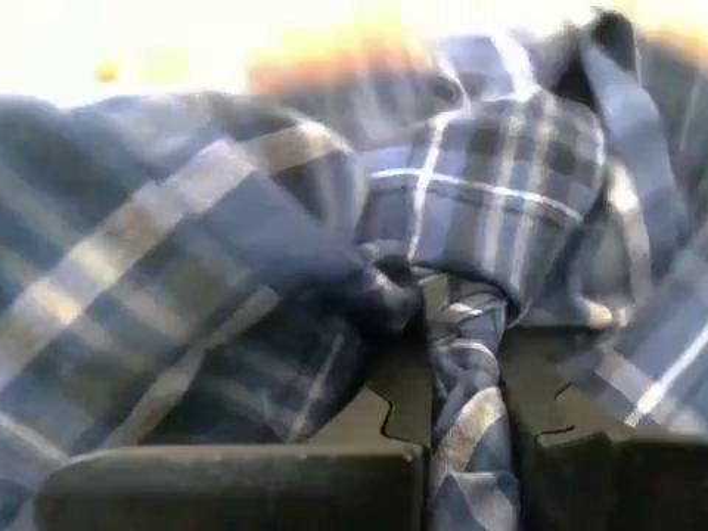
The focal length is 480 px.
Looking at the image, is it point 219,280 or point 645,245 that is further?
point 645,245

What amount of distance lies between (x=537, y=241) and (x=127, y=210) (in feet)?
0.257

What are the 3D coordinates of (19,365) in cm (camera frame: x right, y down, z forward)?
(-5.4, 1.6, 8.3)

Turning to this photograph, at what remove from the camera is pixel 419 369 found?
0.264 feet

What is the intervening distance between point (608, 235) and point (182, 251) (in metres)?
0.095

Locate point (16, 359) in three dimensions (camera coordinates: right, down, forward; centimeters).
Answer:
(-5.5, 1.5, 8.3)

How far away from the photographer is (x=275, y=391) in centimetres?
9.5

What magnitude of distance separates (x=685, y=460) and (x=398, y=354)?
0.058 metres

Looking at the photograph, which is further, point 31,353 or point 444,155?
point 444,155

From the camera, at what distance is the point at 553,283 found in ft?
0.353

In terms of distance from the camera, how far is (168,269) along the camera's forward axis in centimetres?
8.7

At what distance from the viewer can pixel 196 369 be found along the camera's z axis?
92 mm

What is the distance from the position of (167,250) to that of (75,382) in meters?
0.027

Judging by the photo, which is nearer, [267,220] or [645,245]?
[267,220]

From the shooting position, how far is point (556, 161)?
0.102 m

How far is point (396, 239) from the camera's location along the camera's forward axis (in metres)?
0.102

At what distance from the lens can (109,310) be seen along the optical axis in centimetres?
8.6
